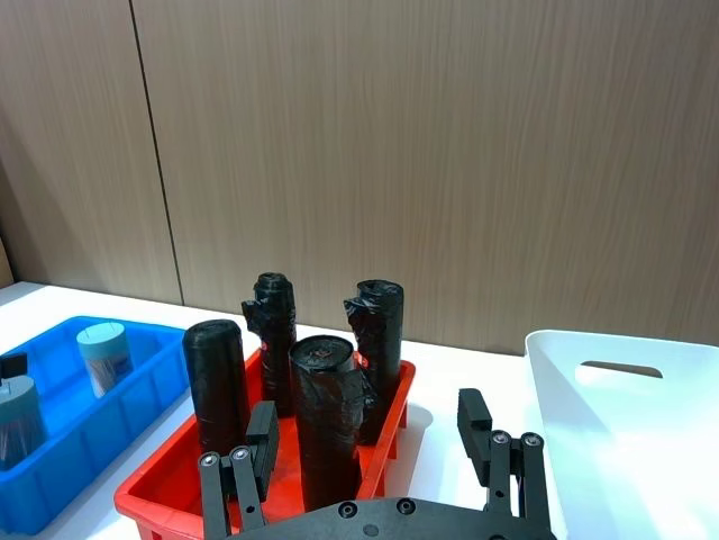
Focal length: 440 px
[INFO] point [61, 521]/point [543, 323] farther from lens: Point [543, 323].
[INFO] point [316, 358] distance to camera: 31.0 cm.
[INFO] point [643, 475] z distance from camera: 41.0 cm.
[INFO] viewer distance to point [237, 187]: 65.3 cm.
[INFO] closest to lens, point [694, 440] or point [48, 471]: Point [48, 471].
